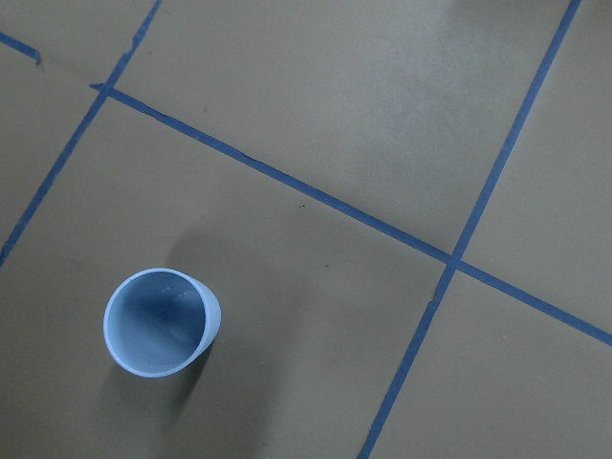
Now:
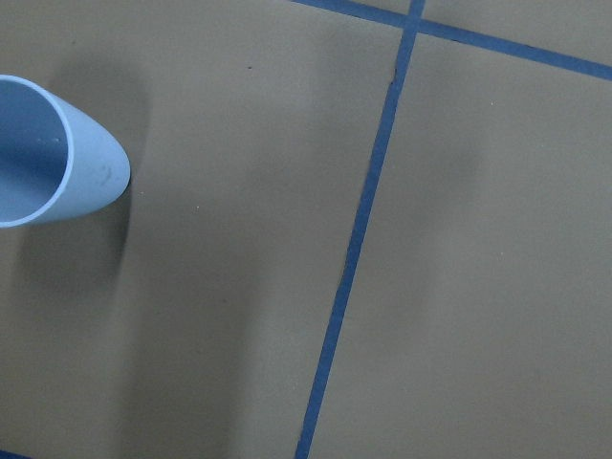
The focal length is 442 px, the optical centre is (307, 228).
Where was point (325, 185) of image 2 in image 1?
[365, 368]
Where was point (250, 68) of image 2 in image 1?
[326, 265]
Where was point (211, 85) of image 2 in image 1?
[295, 272]
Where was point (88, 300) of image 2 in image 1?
[157, 418]
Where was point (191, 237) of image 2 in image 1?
[251, 386]
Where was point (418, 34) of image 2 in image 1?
[456, 271]
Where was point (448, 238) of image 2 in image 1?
[453, 435]
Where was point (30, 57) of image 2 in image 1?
[167, 220]
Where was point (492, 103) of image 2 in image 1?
[504, 335]
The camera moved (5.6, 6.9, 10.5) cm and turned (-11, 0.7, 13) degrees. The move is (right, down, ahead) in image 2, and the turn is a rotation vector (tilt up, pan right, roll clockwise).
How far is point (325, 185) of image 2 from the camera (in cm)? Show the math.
In image 1: (365, 368)
Lens distortion: small
Corrected for the turn = (365, 368) rotated by (11, -0.7, -13) degrees = (377, 264)
Shift in y = 264 − 185 = 79 px
Pixels from centre = 264 − 228 = 36 px
Depth = (focal length × move down − pixels from centre × move ahead) / shift = (442 × 6.9 − 36 × 10.5) / 79 = (3049.8 − 378) / 79 = 2671.8 / 79 = 33.8 cm
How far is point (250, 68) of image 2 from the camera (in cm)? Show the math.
In image 1: (326, 265)
Lens distortion: small
Corrected for the turn = (326, 265) rotated by (11, -0.7, -13) degrees = (319, 176)
Shift in y = 176 − 68 = 108 px
Pixels from centre = 176 − 228 = -52 px
Depth = (focal length × move down − pixels from centre × move ahead) / shift = (442 × 6.9 − (-52) × 10.5) / 108 = (3049.8 − (-546)) / 108 = 3595.8 / 108 = 33.3 cm
